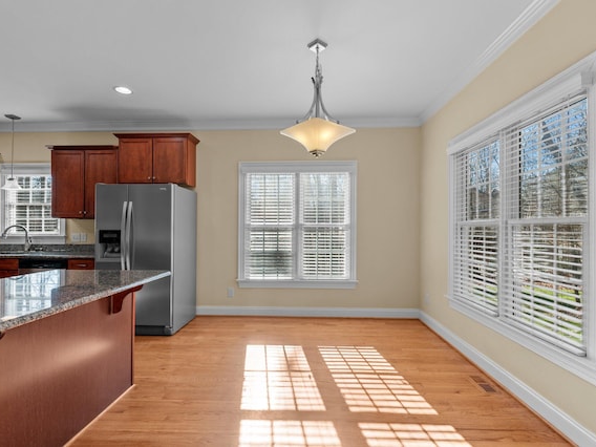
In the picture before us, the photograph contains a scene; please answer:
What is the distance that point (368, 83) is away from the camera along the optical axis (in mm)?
3488

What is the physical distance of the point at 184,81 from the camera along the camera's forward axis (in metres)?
3.42

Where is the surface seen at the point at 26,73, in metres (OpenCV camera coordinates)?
(-2.55, -1.40, 3.23)

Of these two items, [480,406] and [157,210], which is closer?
[480,406]

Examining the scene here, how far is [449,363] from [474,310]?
53 cm

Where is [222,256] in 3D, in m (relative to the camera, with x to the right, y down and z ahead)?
(-1.01, 0.45, 4.70)

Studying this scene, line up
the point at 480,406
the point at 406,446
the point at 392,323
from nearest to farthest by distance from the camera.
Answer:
the point at 406,446
the point at 480,406
the point at 392,323

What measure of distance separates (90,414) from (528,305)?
2908 mm

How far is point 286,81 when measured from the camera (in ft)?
11.2

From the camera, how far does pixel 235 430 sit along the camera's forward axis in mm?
2092

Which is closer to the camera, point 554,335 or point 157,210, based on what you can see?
point 554,335

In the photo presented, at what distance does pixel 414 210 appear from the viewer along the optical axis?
182 inches

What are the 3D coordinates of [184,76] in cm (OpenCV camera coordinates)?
(-108, -140, 330)

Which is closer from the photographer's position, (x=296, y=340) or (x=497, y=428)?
(x=497, y=428)

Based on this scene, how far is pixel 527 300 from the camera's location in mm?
2427

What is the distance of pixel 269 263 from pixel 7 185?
3414 millimetres

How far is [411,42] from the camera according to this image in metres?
2.72

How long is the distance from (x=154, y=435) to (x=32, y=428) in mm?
629

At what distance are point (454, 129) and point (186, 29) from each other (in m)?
2.66

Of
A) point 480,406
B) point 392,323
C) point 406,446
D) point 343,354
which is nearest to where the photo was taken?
point 406,446

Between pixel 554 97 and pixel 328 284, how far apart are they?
10.4 ft

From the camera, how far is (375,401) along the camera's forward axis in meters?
2.46

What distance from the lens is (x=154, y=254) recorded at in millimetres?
3884
